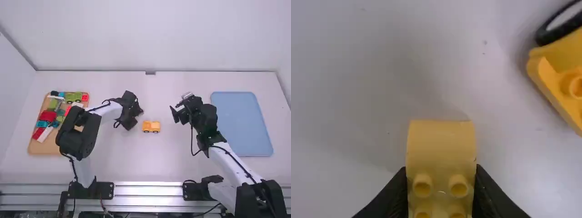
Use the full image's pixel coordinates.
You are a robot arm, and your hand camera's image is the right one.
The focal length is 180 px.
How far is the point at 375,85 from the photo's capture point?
3.49 inches

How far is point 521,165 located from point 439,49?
8.0cm

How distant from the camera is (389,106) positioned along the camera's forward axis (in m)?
0.092

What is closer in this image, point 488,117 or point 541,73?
point 541,73

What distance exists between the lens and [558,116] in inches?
3.74

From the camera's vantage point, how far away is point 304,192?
0.352ft

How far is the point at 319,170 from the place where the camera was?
4.05 inches

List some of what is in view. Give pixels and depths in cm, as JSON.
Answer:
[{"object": "yellow block", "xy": [441, 147], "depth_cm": 7.4}]

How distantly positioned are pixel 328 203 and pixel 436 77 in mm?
103

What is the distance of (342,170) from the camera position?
10.3 centimetres

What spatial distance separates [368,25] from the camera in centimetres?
8.0

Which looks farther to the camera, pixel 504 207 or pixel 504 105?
pixel 504 105

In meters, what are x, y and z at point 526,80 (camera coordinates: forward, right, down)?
(0.089, 0.043, -0.015)

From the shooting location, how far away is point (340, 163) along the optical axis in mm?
102

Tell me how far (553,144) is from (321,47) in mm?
131

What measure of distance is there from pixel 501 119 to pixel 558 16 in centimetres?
5.2

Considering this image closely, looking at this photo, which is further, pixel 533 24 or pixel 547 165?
pixel 547 165

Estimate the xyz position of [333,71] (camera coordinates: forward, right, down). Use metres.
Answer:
(0.086, -0.052, -0.019)
